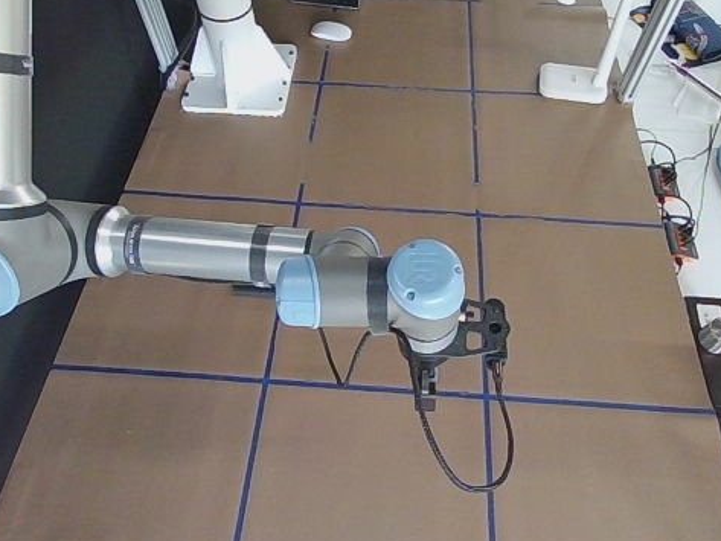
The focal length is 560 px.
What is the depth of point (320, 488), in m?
0.92
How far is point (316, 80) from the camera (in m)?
1.49
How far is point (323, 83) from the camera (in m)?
1.49
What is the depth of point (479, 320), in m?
0.68
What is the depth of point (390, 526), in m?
0.89
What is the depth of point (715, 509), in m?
0.90
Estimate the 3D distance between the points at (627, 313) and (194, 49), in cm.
116.5
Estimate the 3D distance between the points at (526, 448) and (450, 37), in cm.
110.9
